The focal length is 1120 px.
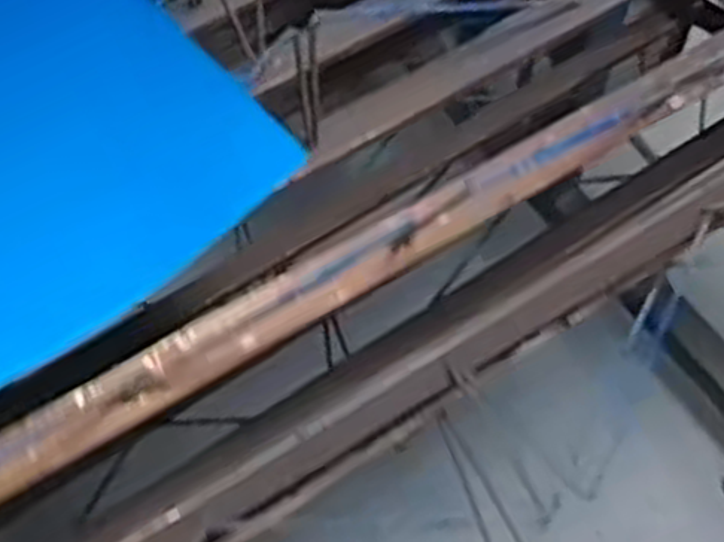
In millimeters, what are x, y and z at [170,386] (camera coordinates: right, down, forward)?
(-104, 62, 607)

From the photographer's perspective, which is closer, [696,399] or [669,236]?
[669,236]

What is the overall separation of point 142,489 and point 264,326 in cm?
28.6

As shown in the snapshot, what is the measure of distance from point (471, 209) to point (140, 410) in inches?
8.73

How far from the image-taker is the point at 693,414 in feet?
4.78

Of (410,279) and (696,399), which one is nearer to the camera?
(410,279)

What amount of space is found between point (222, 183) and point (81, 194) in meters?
0.07

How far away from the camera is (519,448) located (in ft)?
4.68

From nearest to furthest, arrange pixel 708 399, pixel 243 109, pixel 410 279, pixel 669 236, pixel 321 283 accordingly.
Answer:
pixel 243 109
pixel 321 283
pixel 669 236
pixel 410 279
pixel 708 399

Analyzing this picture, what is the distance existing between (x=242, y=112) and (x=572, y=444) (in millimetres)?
973

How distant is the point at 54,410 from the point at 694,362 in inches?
39.35

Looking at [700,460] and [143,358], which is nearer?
[143,358]

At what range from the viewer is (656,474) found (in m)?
1.45

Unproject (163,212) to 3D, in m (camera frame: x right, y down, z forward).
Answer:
(-0.103, -0.030, 0.572)

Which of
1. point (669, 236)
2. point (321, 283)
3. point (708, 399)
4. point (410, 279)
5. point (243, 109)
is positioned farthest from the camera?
point (708, 399)

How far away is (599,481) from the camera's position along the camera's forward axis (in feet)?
4.73

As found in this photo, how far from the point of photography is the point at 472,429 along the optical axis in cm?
141.4

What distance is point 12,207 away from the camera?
0.57 metres

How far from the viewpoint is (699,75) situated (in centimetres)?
71.2

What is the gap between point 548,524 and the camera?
141.7 centimetres

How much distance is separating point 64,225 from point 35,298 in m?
0.04

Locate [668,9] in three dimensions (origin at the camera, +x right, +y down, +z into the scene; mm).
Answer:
(284, -243, 1042)

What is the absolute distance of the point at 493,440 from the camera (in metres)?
1.42
